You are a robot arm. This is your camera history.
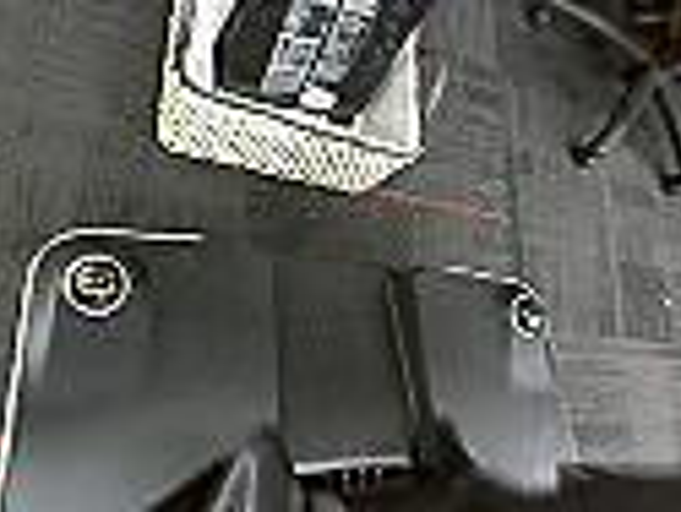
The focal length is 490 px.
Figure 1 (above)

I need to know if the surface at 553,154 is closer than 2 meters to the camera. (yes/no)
Yes.
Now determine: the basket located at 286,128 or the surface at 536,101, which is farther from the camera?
The surface at 536,101.
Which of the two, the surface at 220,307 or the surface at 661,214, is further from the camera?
The surface at 661,214.
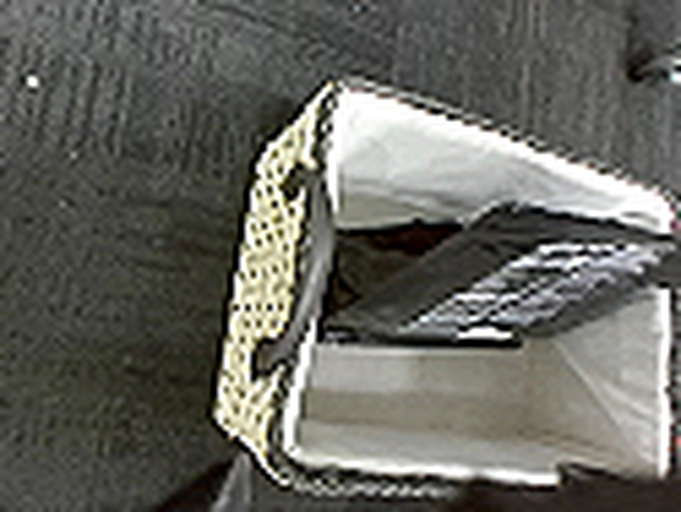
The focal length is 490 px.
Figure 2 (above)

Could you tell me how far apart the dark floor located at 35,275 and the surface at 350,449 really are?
0.30 meters.
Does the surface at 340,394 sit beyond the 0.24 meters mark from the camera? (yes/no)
Yes.
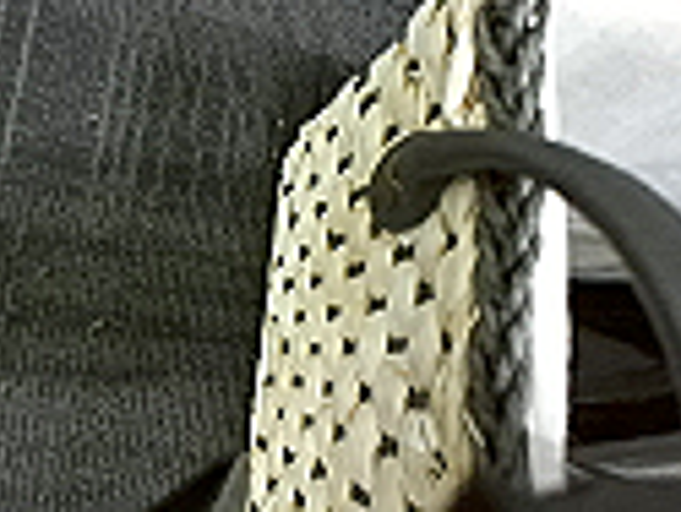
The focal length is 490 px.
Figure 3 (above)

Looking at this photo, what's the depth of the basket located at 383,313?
0.16 meters.
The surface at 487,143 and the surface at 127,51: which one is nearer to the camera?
The surface at 487,143.
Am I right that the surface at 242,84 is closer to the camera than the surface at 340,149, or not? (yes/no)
No.
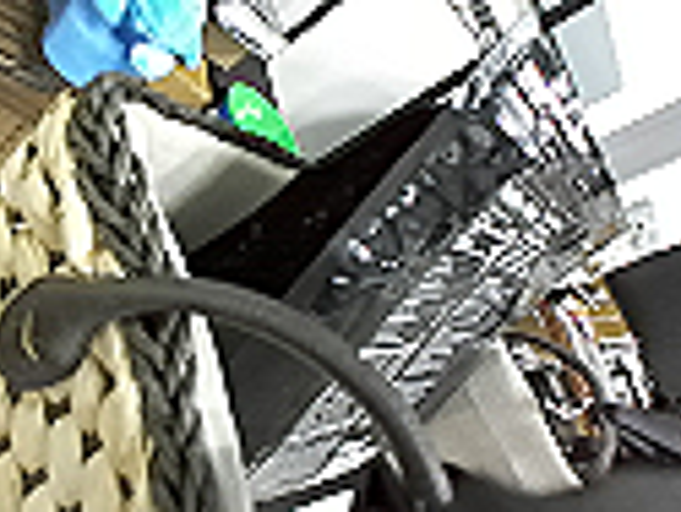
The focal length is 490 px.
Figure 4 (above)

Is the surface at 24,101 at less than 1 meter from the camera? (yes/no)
Yes.
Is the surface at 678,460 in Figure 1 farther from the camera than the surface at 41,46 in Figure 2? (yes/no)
Yes.
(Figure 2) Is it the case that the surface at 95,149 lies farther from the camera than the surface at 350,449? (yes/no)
Yes.
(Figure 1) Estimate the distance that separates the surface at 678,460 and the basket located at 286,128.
1.29 meters.
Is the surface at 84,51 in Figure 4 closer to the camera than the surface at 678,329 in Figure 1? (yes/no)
Yes.
